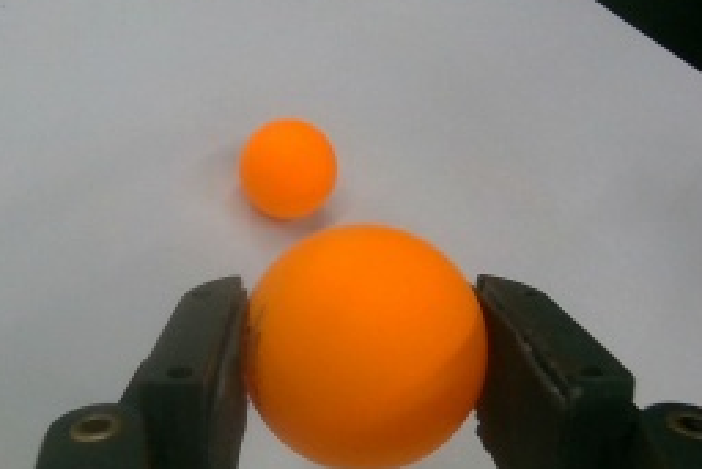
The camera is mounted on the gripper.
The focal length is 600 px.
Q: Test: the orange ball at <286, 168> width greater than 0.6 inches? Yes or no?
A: Yes
